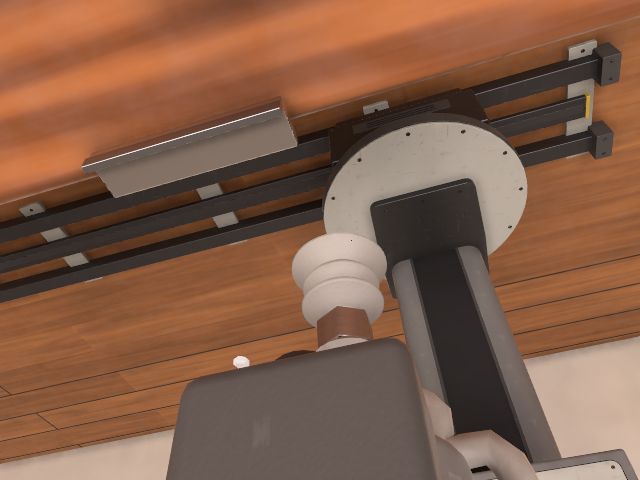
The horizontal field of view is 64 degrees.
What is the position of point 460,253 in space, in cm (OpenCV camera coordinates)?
(31.1, 3.0, 114.3)

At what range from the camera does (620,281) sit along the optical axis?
1.66 meters

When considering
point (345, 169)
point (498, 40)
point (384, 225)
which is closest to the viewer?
point (498, 40)

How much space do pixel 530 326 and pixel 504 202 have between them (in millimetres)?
871

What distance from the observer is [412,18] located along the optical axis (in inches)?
13.81

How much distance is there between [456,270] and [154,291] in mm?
946

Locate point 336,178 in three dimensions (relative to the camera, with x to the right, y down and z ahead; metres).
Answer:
(0.033, -0.123, 1.036)

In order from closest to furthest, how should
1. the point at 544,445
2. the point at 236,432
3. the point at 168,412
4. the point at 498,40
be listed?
the point at 236,432, the point at 498,40, the point at 544,445, the point at 168,412

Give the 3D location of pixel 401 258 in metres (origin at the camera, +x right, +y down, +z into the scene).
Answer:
(0.185, 0.042, 1.173)

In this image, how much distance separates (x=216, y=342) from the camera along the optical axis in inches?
70.21

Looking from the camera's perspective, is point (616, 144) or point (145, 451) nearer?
point (616, 144)

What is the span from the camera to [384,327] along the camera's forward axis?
69.61 inches

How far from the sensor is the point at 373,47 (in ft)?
1.19

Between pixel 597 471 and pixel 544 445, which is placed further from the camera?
pixel 544 445

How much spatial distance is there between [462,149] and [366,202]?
0.717 feet

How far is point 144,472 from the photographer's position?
2062 mm

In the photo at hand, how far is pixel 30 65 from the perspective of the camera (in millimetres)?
361

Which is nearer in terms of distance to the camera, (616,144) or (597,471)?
(597,471)

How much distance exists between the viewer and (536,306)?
1728mm

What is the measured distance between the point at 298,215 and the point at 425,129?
19.44 inches

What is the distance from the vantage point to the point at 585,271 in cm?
162.2

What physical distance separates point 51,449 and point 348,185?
78.28 inches

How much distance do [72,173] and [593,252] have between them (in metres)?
1.54
